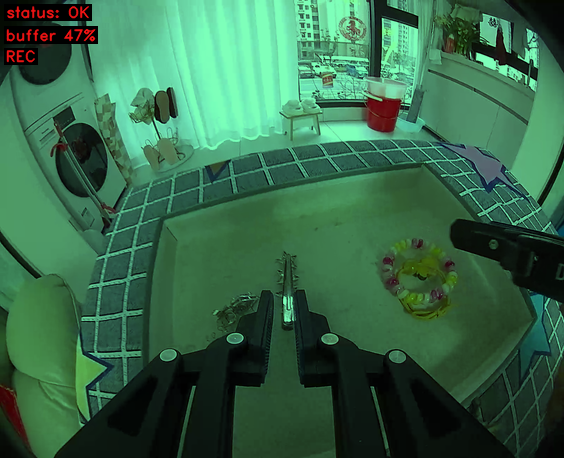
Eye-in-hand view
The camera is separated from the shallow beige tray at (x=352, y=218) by 20 cm.
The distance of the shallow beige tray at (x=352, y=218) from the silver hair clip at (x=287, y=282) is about 9 cm.
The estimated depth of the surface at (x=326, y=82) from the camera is 146 cm.
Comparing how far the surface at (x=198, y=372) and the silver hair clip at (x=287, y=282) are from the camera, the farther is the silver hair clip at (x=287, y=282).
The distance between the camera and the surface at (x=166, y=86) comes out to 112 cm.
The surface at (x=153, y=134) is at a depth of 134 cm.
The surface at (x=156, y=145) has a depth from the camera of 127 cm.
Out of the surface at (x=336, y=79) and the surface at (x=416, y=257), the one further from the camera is the surface at (x=336, y=79).
